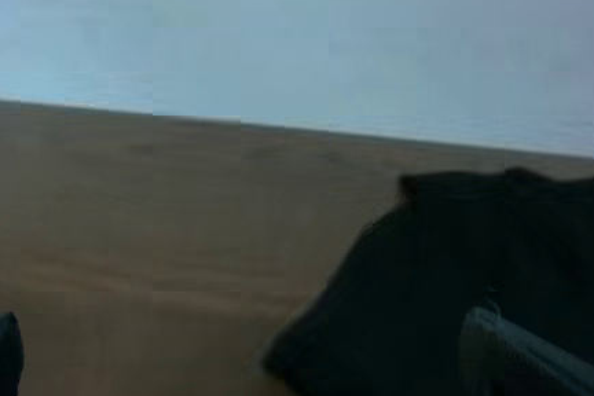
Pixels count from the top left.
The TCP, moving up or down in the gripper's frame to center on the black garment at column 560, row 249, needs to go 14cm down.
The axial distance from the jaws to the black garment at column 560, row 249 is 26cm.
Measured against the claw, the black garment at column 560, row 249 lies right.
